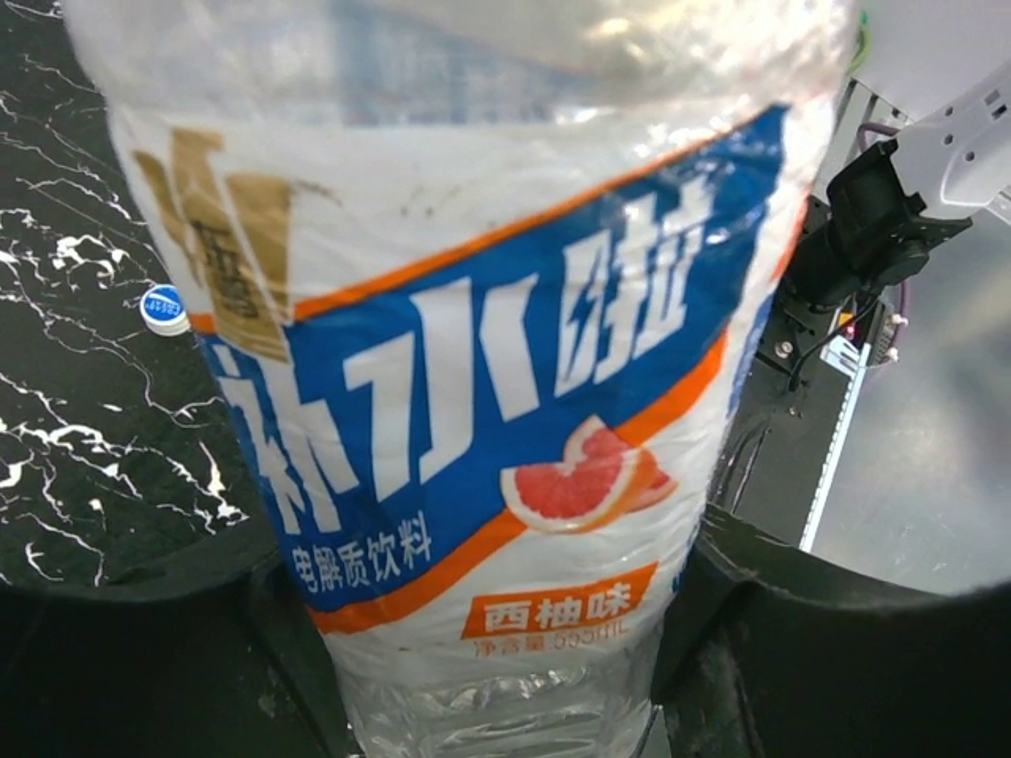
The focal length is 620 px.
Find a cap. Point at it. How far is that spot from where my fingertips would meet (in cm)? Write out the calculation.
Where the fingertips would meet: pixel (499, 464), depth ≈ 14.9 cm
Cap: pixel (163, 311), depth ≈ 39.0 cm
Forward = object depth - fingertip depth = 39.0 - 14.9 = 24.1 cm
Right of the fingertips ≈ -21.8 cm
Down from the fingertips ≈ -6.6 cm
Straight-line distance = √(forward² + right² + down²) = √(24.1² + (-21.8)² + (-6.6)²) = 33.2 cm
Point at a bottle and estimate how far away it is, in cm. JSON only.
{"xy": [471, 237], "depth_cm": 5.1}
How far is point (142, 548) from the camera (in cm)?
35.5
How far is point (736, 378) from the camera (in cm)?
6.8
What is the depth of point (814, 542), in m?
0.475
